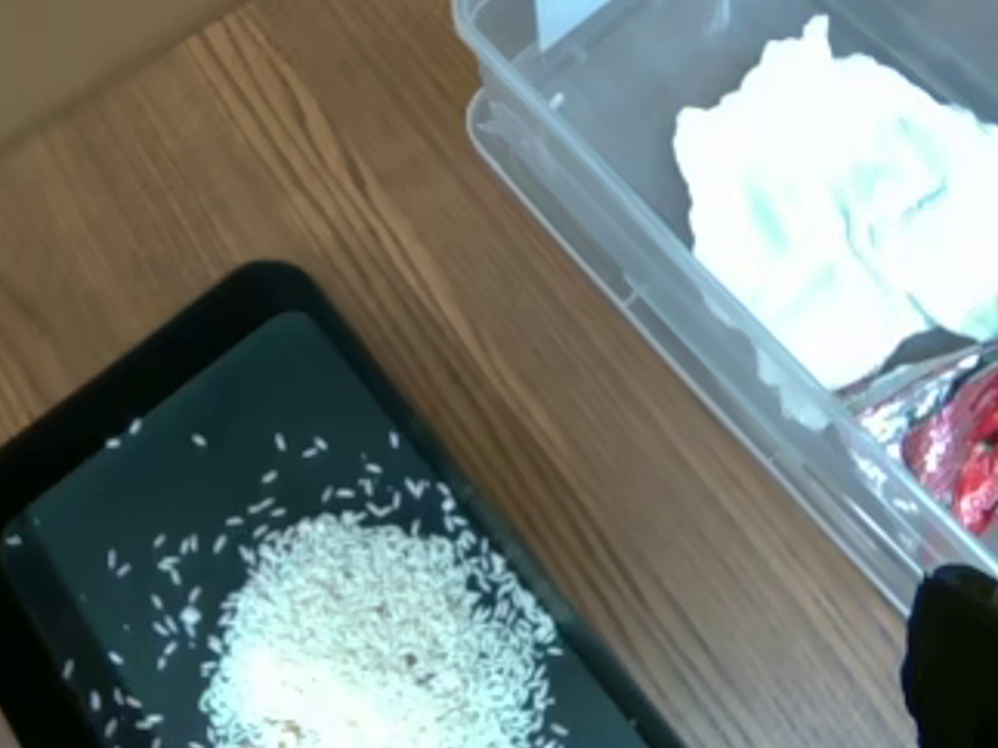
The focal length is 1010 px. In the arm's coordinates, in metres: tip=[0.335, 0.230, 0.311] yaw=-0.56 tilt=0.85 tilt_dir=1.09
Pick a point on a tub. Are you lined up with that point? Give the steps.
Tub: at (925, 248)
Where the gripper would land if it went straight down: (496, 647)
Error right in the picture ≈ 0.178 m
Error up in the picture ≈ 0.152 m
Picture right, in the arm's axes = (cos(yaw), sin(yaw)) = (cos(-0.56), sin(-0.56)) = (0.847, -0.531)
Picture up, in the arm's axes = (-sin(yaw), cos(yaw)) = (0.531, 0.847)
Move = error right * picture right + error up * picture up = 0.178 * (0.847, -0.531) + 0.152 * (0.531, 0.847) = (0.231, 0.034) m
Goal = tip + move = (0.335, 0.230) + (0.231, 0.034) = (0.566, 0.264) m
Distance to move = sqrt(0.231^2 + 0.034^2) = 0.233 m
Lined up (within 0.02 m)? 0.233 >= 0.02, so no
